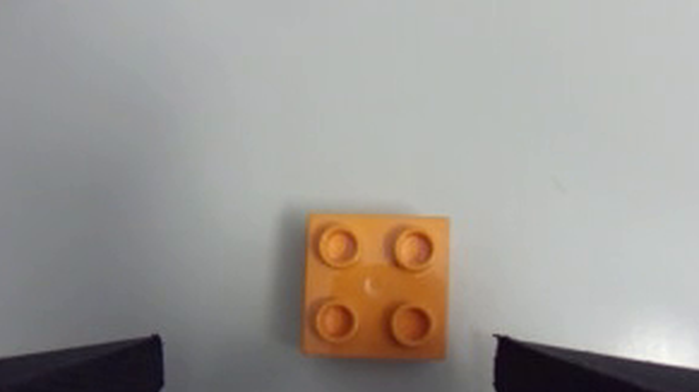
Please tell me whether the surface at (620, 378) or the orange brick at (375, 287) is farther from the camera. orange brick at (375, 287)
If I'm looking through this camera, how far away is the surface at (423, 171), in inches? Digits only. 5.6
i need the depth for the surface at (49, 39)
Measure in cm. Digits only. 16.0
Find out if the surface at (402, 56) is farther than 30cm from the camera No
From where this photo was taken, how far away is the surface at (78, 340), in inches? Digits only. 5.4
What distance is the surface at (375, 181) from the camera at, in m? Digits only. 0.142
